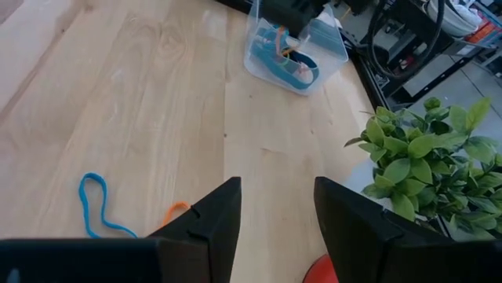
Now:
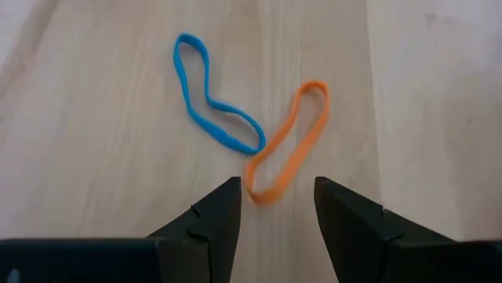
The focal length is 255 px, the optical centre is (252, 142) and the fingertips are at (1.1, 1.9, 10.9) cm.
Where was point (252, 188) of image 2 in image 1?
out of view
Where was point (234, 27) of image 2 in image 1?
[129, 163]
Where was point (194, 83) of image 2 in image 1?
[94, 209]
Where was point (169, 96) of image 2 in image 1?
[73, 219]
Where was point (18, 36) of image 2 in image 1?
out of view
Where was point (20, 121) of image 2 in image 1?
out of view
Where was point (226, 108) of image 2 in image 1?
[116, 227]
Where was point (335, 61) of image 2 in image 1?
[199, 184]
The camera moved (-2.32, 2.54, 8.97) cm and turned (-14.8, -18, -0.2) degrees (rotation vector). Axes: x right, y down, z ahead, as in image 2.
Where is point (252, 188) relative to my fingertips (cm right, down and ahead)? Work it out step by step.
Same point in image 1: out of view, so can't triangulate
Depth ≈ 11.9 cm
Right of the camera = (x - centre x) * depth / focal length = (252 - 252) * 11.9 / 255 = 0.0 cm
Down from the camera = (y - centre y) * depth / focal length = (188 - 142) * 11.9 / 255 = 2.1 cm
Offset = (right, down, depth) - fingertips = (0.0, 2.1, 11.9) - (1.1, 1.9, 10.9) = (-1.1, 0.2, 1.0) cm
Is that point where the fingertips would close? maybe
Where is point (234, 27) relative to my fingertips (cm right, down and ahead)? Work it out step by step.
Same point in image 1: (129, 163)
Lens distortion: small
Corrected for the turn = (129, 163) rotated by (14.8, 18, 0.2) degrees = (217, 97)
Disparity in y = 97 - 27 = 70 px
Pixels from centre = 97 - 142 = -45 px
Depth = (focal length * move down - pixels from centre * move ahead) / disparity = (255 * 2.54 - (-45) * 8.97) / 70 = (647.7 - (-403.65)) / 70 = 1051.35 / 70 = 15.0 cm
Right of the camera = (x - centre x) * depth / focal length = (234 - 252) * 15.0 / 255 = -1.1 cm
Down from the camera = (y - centre y) * depth / focal length = (27 - 142) * 15.0 / 255 = -6.8 cm
Offset = (right, down, depth) - fingertips = (-1.1, -6.8, 15.0) - (1.1, 1.9, 10.9) = (-2.2, -8.7, 4.1) cm
Is that point where the fingertips would close? no
